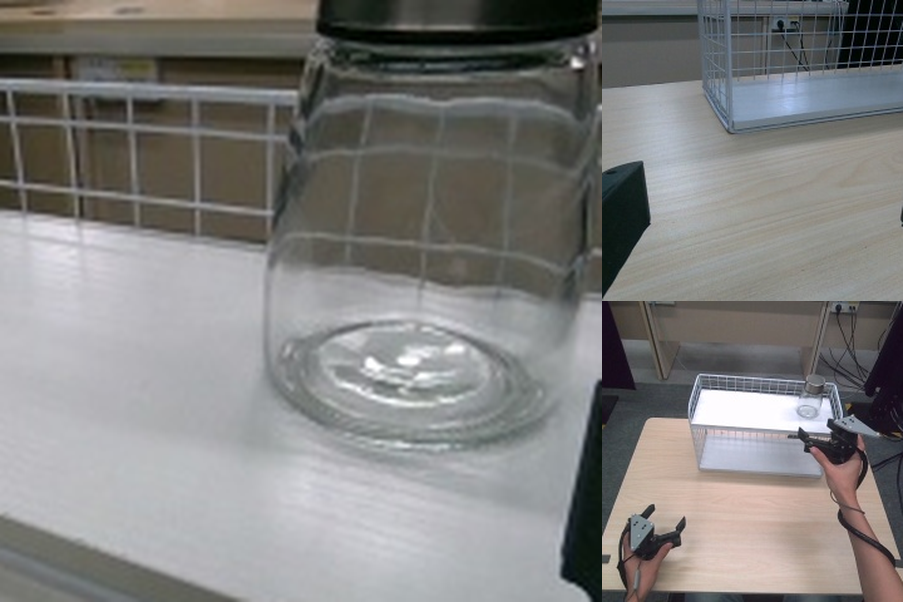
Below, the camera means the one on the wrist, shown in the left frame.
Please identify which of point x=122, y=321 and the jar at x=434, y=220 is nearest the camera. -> The jar at x=434, y=220.
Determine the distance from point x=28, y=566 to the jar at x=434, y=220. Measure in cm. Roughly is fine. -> 10 cm.
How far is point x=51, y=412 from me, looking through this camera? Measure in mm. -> 184 mm.
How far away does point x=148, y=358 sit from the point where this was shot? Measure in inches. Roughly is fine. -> 8 in.
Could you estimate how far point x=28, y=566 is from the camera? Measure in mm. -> 154 mm.
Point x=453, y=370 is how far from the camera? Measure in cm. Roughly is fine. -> 17 cm.
